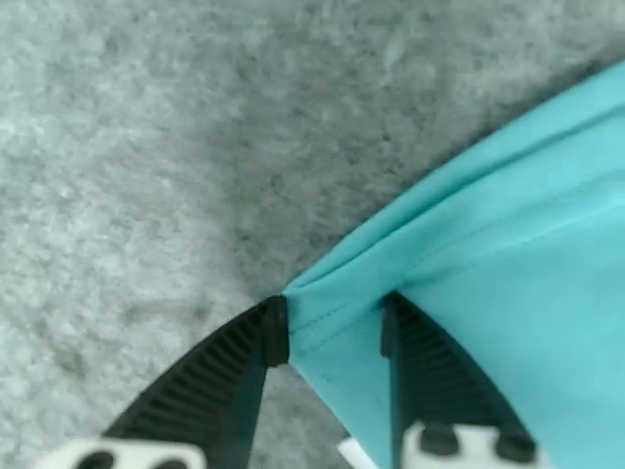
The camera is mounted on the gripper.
1. Guess how far the point at (52, 252) is from the lens. Roughly is fine. Spell it out.
twelve centimetres
2. What distance is the point at (409, 229) from the camera at? Roughly is fine. Spell it out.
eleven centimetres
3. How far away from the viewer does the point at (443, 60) sit? Roughly is fine. Spell it out.
ten centimetres
4. Quick check: how far is the point at (313, 354) from the point at (52, 252)? Roughly is fine. Spell it out.
seven centimetres
5. How do the point at (191, 374) and the point at (313, 354) compare, which is closer to the camera?
the point at (191, 374)
6. The point at (267, 118) is how far from the camera? Roughly is fine. Spell it out.
ten centimetres
